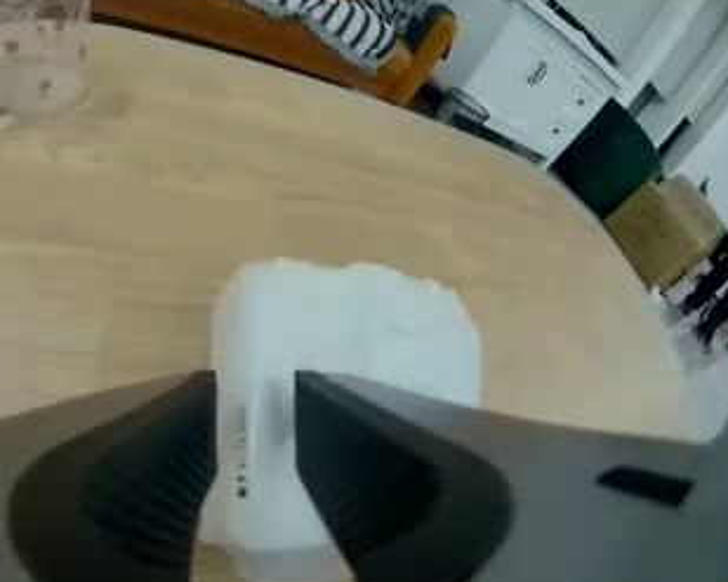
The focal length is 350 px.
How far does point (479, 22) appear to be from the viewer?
1.400 metres

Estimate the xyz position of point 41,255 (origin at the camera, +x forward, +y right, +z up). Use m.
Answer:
(0.124, -0.149, 0.009)

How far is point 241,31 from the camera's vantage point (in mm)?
871

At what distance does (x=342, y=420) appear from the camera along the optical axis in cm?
9.3

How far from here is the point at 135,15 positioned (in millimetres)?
717

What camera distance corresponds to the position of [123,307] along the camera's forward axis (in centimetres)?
14.0

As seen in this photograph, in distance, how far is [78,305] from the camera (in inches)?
5.03

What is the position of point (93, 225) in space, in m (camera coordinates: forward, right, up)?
(0.147, -0.138, 0.029)

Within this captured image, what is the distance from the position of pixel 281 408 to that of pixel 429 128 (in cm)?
43.9

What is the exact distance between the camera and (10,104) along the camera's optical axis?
0.429 ft

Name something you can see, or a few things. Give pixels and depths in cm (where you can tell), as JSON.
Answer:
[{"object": "white soft packet", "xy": [347, 340], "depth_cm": 13.3}, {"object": "clear glass cup", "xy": [31, 34]}]

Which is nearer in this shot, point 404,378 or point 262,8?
point 404,378

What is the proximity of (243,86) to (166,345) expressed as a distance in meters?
0.265

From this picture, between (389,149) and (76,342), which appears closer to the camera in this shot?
(76,342)

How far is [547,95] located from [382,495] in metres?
2.139

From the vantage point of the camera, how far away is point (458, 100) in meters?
1.506

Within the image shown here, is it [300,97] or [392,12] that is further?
[392,12]

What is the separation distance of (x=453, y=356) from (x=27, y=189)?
0.746 feet
